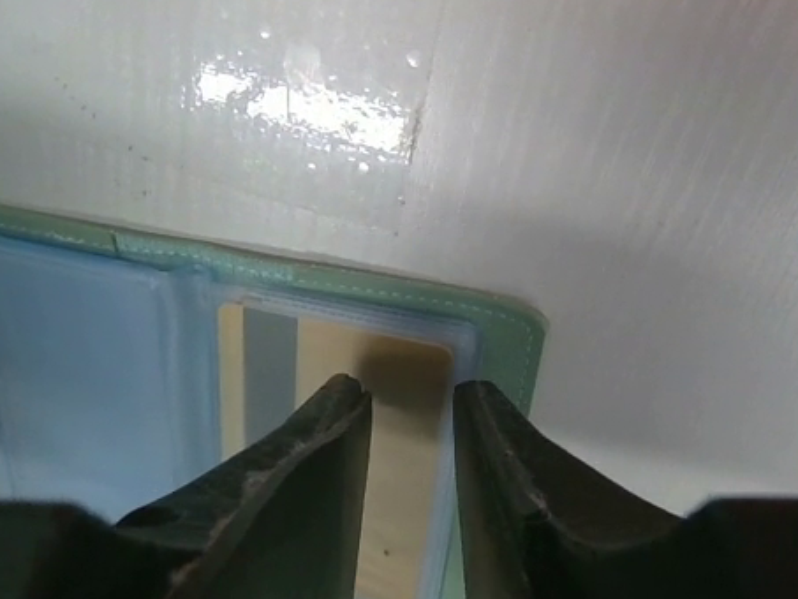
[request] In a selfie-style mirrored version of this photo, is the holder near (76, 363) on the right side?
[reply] Yes
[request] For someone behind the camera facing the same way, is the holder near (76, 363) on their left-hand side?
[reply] Yes
